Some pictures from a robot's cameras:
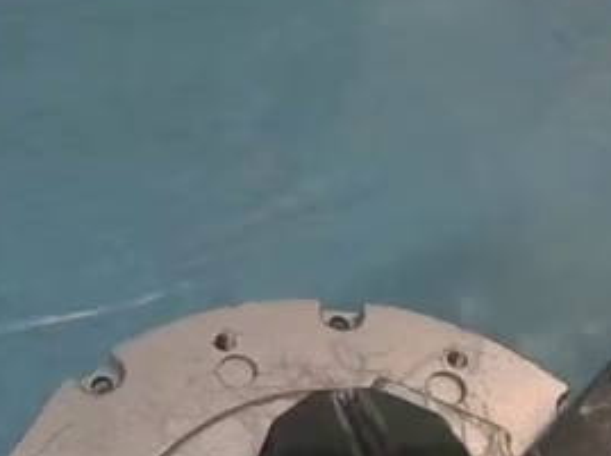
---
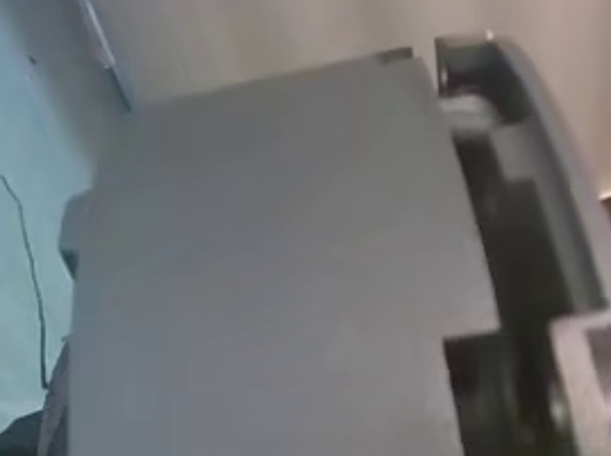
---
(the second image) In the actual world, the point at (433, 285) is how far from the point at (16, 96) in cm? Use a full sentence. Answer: The direct distance between the point at (433, 285) and the point at (16, 96) works out to 34 cm.
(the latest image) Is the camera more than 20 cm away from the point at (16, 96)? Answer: Yes.
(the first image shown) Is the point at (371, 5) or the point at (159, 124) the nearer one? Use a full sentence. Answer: Between the point at (371, 5) and the point at (159, 124), the one more in the foreground is the point at (159, 124).
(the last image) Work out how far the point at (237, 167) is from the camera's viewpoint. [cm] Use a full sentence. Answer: The point at (237, 167) lies at roughly 7 cm from the camera.
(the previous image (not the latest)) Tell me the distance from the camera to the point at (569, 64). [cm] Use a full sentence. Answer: The z-distance from the camera to the point at (569, 64) is 30 cm.
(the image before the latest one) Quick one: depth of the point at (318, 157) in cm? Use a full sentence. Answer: The point at (318, 157) sits 23 cm from the camera.
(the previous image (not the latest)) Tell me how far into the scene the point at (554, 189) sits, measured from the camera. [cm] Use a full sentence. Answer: The photo places the point at (554, 189) at a depth of 25 cm.
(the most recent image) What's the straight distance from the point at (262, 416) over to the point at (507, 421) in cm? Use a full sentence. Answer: The 3D distance between the point at (262, 416) and the point at (507, 421) comes to 2 cm.
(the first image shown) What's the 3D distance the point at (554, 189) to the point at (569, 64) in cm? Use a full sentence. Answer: From the point at (554, 189) to the point at (569, 64) it is 7 cm.
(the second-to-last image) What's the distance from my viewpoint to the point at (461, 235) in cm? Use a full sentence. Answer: The photo places the point at (461, 235) at a depth of 22 cm.
